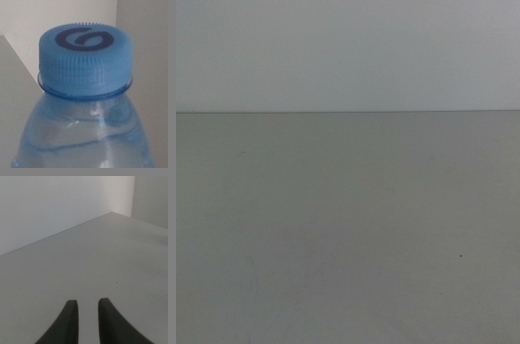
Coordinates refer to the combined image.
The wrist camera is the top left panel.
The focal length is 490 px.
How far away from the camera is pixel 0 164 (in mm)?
365

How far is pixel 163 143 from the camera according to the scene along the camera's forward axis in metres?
0.58

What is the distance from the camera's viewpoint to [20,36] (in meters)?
0.59

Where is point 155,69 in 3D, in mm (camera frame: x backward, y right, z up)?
(-573, 85, 17)

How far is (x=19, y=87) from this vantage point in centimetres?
47.1

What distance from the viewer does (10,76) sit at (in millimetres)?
490

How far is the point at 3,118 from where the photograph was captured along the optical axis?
0.42 metres

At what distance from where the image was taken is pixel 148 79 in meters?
0.59

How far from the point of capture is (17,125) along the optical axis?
0.41 m

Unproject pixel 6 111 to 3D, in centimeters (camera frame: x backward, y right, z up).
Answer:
(-43.2, -6.9, -2.4)

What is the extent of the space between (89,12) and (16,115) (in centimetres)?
23.3

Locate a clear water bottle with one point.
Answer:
(82, 167)
